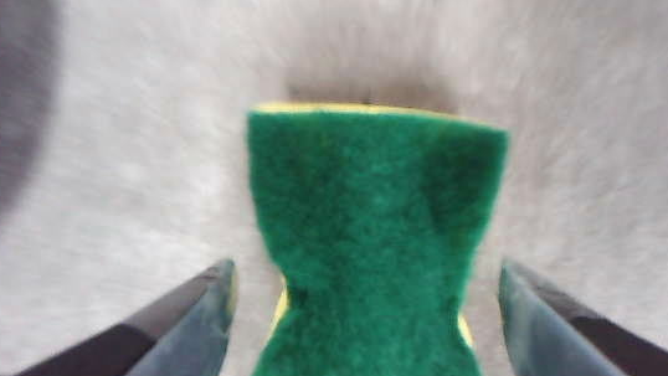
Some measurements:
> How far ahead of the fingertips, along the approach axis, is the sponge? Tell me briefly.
Approximately 0.011 m.
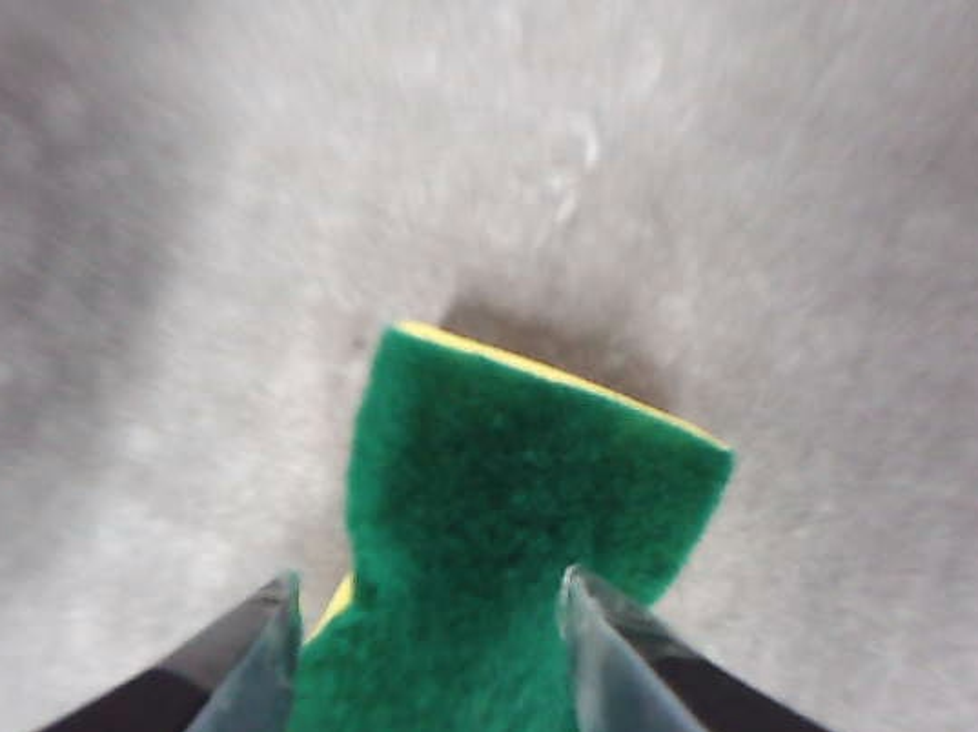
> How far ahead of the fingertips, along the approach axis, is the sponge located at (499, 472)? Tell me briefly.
Approximately 0.019 m.
